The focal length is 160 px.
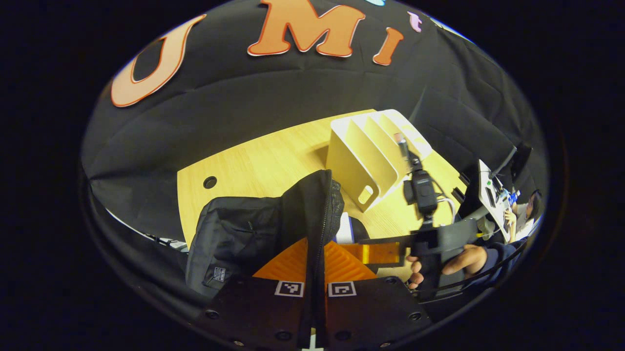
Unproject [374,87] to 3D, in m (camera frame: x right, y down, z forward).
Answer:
(0.311, -0.516, 0.614)

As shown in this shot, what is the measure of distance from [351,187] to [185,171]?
63.3 centimetres

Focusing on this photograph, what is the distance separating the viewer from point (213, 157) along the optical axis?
53.2cm

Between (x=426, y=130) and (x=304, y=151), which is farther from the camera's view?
(x=426, y=130)

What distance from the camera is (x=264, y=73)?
0.351m

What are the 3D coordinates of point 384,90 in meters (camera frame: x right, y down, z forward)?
(0.370, -0.513, 0.616)

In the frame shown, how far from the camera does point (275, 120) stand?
566 mm

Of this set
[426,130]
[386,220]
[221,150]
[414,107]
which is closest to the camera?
[386,220]

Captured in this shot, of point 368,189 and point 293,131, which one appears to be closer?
point 368,189

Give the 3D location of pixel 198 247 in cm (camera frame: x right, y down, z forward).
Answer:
(-25.9, 18.0, 25.4)

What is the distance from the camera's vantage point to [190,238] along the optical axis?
33.4 centimetres

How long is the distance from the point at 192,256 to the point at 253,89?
546 millimetres

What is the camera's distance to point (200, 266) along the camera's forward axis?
0.742 feet

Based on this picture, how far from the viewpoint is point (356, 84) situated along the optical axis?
572 mm

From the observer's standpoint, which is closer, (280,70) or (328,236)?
(328,236)

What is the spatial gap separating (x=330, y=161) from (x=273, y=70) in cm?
37.8

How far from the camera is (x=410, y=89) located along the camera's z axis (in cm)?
57.3

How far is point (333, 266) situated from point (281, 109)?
1.914 feet

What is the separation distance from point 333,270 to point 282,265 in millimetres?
34

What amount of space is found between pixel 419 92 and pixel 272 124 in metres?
0.796

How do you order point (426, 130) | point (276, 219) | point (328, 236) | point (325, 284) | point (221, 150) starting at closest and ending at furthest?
1. point (325, 284)
2. point (328, 236)
3. point (276, 219)
4. point (221, 150)
5. point (426, 130)

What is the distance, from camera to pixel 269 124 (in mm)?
566

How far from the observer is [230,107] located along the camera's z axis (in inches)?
15.93
